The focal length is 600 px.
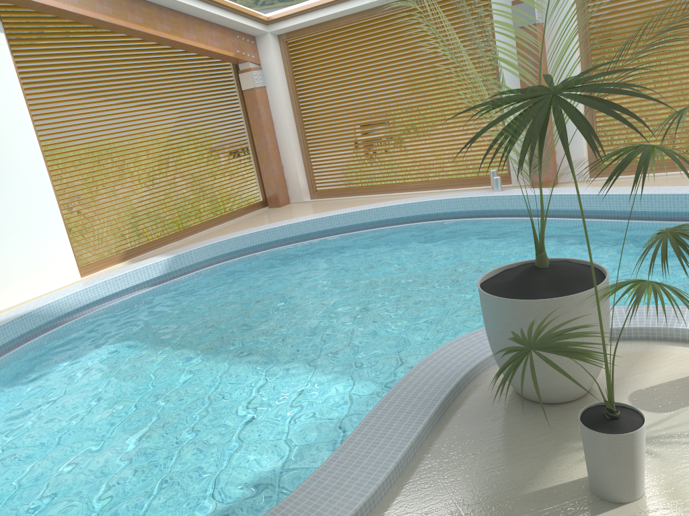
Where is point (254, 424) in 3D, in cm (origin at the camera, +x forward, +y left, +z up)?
(405, 61, -113)

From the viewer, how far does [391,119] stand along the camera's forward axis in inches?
401

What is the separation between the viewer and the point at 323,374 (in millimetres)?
4586

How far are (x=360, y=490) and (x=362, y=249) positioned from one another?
5.54 m

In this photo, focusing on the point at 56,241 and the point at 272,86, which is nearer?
the point at 56,241

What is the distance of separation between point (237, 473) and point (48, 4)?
6743 millimetres

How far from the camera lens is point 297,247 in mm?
8885

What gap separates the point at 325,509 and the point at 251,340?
312 cm

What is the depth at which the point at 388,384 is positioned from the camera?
4238 mm

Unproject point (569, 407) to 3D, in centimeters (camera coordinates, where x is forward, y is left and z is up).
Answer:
(309, -117, -77)

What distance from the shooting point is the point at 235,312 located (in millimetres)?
6445

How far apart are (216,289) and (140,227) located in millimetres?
8972

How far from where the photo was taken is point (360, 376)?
4.44 metres

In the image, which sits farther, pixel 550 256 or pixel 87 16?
pixel 87 16

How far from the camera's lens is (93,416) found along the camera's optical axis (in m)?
4.63

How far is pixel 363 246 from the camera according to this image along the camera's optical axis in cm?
822

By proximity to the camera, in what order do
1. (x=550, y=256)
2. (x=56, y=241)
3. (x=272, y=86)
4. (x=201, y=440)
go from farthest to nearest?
1. (x=272, y=86)
2. (x=56, y=241)
3. (x=550, y=256)
4. (x=201, y=440)

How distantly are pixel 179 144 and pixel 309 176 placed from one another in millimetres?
5687

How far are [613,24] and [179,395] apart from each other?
7231mm

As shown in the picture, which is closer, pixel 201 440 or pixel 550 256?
pixel 201 440

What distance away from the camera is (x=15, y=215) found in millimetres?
7492

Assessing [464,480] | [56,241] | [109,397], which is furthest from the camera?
[56,241]

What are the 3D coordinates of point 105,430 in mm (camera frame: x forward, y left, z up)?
(4368, 1746, -1263)
